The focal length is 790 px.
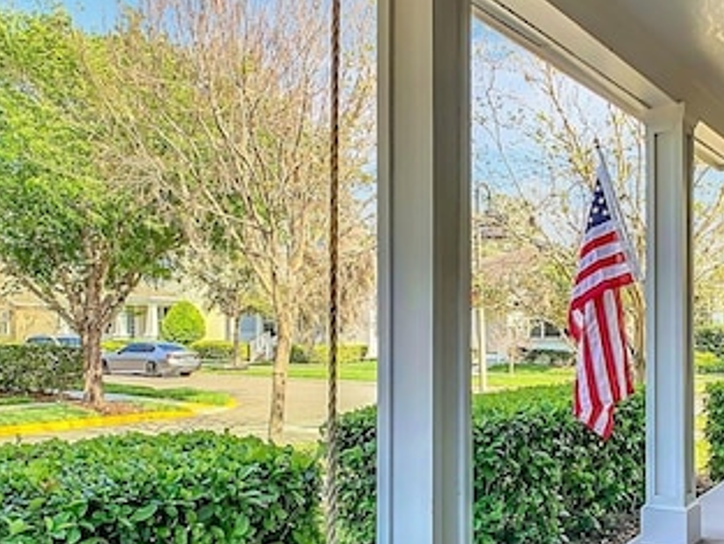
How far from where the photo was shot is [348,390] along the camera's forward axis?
367 cm

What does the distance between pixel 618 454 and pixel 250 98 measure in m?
3.20

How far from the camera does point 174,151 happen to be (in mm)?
3499

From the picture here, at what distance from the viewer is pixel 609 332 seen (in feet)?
11.6

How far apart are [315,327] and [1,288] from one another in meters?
1.39

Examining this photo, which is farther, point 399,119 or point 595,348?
point 595,348

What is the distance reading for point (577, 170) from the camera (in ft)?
22.4

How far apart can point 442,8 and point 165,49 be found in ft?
5.44

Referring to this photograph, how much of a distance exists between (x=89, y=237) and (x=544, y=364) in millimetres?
4491

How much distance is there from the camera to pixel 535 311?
265 inches

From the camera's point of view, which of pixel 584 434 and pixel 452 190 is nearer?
pixel 452 190

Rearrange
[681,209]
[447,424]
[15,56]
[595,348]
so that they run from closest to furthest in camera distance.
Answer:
[447,424] < [15,56] < [595,348] < [681,209]

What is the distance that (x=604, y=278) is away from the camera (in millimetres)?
3633

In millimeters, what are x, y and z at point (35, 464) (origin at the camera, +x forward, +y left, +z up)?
(2185, 833, -508)

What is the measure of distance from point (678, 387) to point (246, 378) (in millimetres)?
2358

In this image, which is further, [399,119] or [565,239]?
[565,239]

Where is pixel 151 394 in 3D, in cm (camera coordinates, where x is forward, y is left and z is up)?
(291, 72, -44)

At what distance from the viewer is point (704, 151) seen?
5.35 meters

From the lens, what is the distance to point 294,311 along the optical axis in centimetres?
371

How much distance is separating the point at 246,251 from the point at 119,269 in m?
0.71

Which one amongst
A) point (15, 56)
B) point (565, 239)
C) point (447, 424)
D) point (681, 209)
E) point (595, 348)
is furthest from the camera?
point (565, 239)

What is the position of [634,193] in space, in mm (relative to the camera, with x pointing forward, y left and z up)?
(7158, -2547, 735)

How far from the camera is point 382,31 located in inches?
98.4
